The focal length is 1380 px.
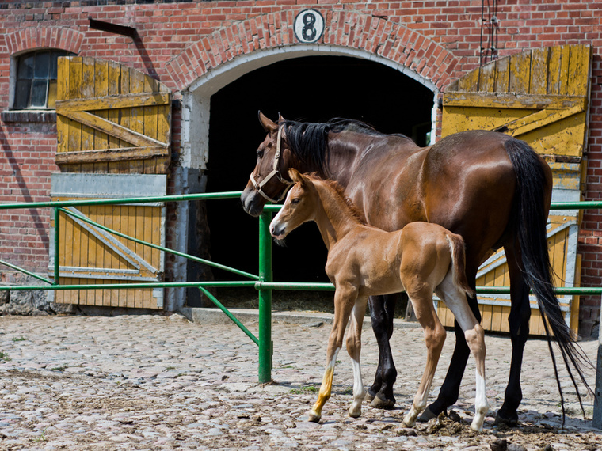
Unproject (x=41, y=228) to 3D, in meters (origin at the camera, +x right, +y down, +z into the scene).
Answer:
(-3.33, 0.04, 17.77)

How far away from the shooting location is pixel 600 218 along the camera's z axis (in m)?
14.6

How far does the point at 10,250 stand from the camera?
1797 centimetres

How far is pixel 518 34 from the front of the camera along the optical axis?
15015mm

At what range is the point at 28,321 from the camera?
16.8 meters

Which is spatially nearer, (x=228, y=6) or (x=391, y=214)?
(x=391, y=214)

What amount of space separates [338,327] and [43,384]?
9.79 ft

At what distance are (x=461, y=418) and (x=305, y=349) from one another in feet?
18.3

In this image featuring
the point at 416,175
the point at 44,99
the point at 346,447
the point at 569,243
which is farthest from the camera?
the point at 44,99

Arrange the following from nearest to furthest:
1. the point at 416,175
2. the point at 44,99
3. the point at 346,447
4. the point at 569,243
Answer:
the point at 346,447 → the point at 416,175 → the point at 569,243 → the point at 44,99

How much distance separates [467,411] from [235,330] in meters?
7.37

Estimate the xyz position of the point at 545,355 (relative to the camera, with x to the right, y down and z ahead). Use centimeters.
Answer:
(226, 120, 1281)

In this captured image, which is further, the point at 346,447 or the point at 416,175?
the point at 416,175

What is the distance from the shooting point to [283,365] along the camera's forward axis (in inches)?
453

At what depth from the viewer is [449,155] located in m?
8.01

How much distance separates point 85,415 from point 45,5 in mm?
10449

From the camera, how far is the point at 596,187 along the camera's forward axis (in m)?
14.7

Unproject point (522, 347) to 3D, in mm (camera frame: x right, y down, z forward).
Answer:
(1258, 696, 7875)

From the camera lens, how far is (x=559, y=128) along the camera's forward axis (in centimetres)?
1436

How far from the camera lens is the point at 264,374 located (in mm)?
9976

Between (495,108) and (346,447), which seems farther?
(495,108)

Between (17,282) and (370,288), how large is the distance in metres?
11.1

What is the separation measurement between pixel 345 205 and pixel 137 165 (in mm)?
9012
